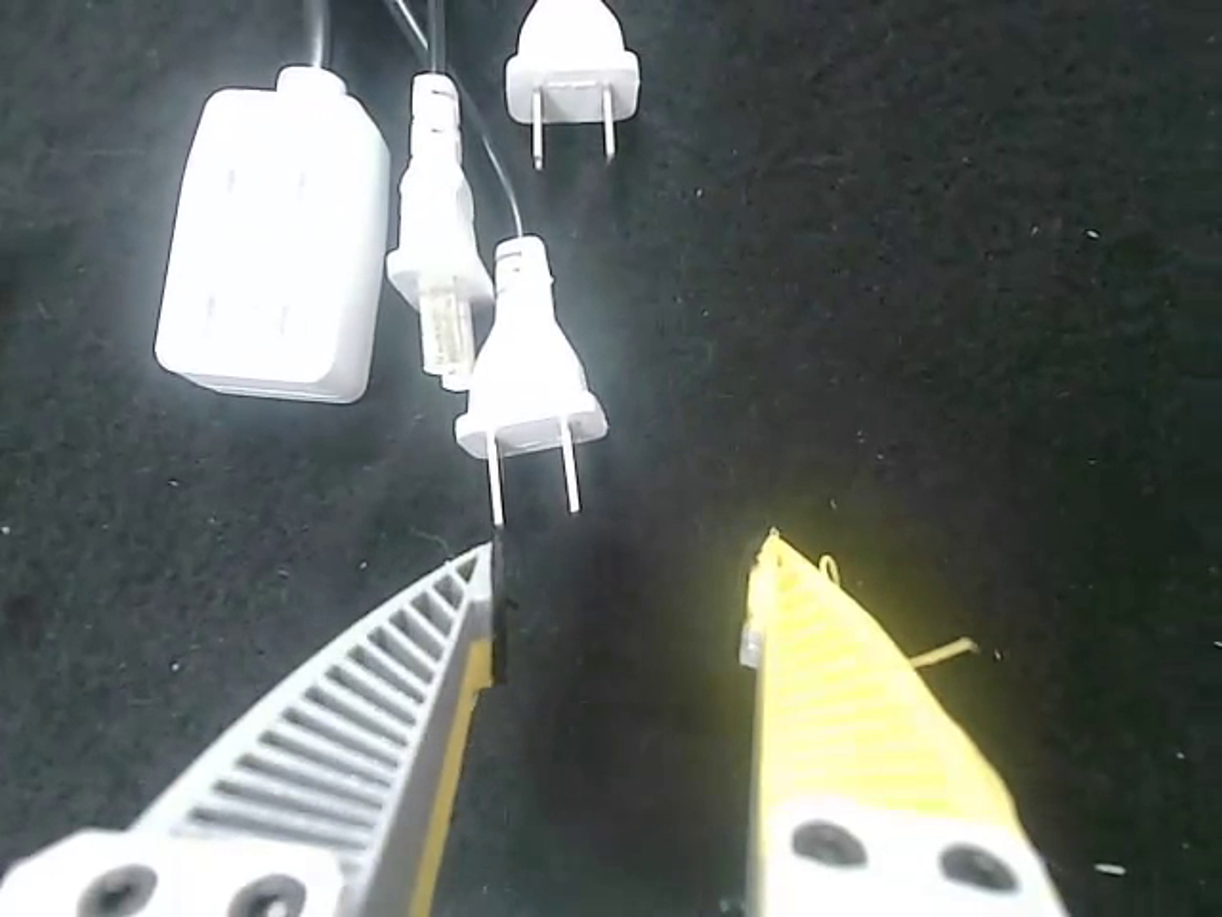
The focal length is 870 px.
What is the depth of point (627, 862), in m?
0.135
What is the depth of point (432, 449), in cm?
15.1
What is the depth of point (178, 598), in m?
0.147
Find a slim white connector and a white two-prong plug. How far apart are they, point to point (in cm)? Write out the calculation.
Slim white connector: pixel (434, 268), depth ≈ 13.8 cm
White two-prong plug: pixel (531, 402), depth ≈ 13.9 cm
Difference across the image ≈ 2.6 cm
Depth difference = 13.9 − 13.8 = 0.1 cm
Straight-line distance = √(difference across the image² + depth difference²) = √(2.6² + 0.1²) = 2.6 cm
